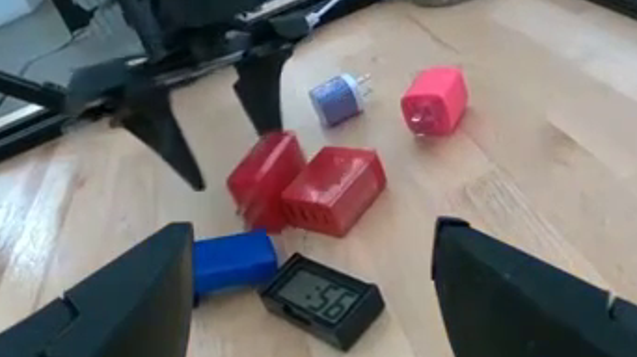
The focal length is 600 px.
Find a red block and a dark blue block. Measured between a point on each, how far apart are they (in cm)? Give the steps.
Red block: at (336, 186), depth ≈ 37.1 cm
Dark blue block: at (233, 259), depth ≈ 35.5 cm
Offset in the image plane ≈ 7.5 cm
Depth offset = 37.1 - 35.5 = 1.6 cm
Straight-line distance = √(offset in the image plane² + depth offset²) = √(7.5² + 1.6²) = 7.7 cm
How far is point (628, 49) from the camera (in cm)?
42.0
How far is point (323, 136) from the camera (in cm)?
48.3
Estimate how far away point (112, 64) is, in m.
0.379
